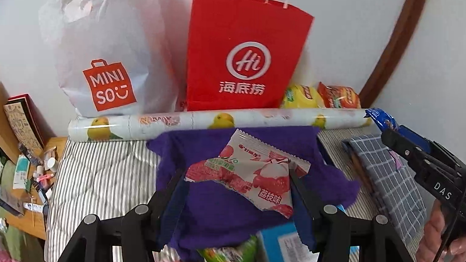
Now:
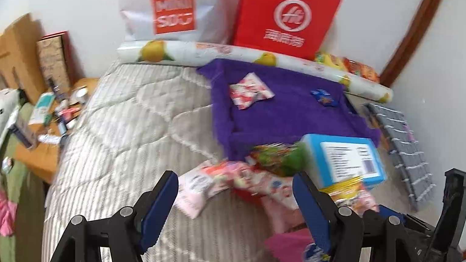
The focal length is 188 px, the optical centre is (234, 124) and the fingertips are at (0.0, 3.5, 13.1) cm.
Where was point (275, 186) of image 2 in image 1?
out of view
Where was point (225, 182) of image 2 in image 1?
out of view
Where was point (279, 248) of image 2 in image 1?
out of view
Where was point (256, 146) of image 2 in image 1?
[207, 249]
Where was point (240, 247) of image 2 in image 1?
out of view
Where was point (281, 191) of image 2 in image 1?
out of view
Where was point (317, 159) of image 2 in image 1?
[273, 257]
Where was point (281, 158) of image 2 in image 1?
out of view
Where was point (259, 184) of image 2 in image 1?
out of view
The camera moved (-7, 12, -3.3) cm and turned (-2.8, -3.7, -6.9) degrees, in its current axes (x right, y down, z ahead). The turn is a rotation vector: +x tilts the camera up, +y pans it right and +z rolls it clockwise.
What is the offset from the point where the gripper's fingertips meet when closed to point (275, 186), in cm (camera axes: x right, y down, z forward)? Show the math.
In image 1: out of view, so can't triangulate
Depth ≈ 19.8 cm
Right of the camera ≈ 4.5 cm
Down from the camera ≈ 6.9 cm
Offset = (right, down, depth) - fingertips = (4.5, 6.9, 19.8) - (0.0, 3.5, 13.1) = (4.5, 3.4, 6.7) cm
Between the fingers? no
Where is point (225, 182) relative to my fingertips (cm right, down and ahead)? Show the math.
In image 1: out of view, so can't triangulate
Depth ≈ 21.8 cm
Right of the camera ≈ -1.2 cm
Down from the camera ≈ 7.0 cm
Offset = (right, down, depth) - fingertips = (-1.2, 7.0, 21.8) - (0.0, 3.5, 13.1) = (-1.2, 3.5, 8.7) cm
Between the fingers? no
